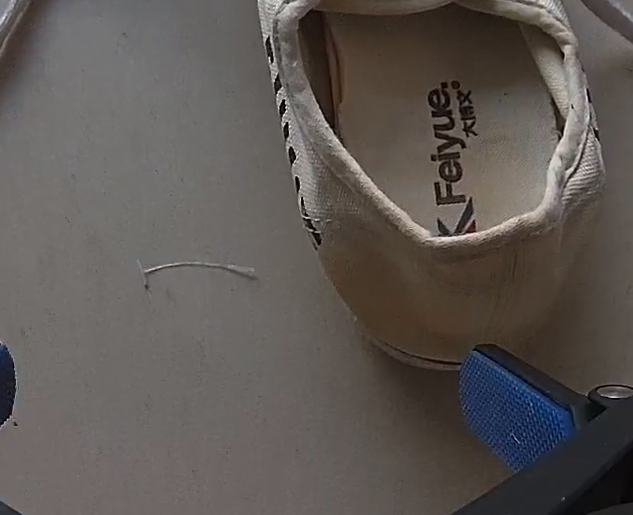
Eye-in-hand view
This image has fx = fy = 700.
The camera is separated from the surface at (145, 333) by 0.226 m.
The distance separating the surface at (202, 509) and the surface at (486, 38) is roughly 0.168 m.
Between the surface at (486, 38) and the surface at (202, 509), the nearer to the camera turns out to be the surface at (486, 38).
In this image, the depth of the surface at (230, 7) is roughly 0.239 m.
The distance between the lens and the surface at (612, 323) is 0.238 m.
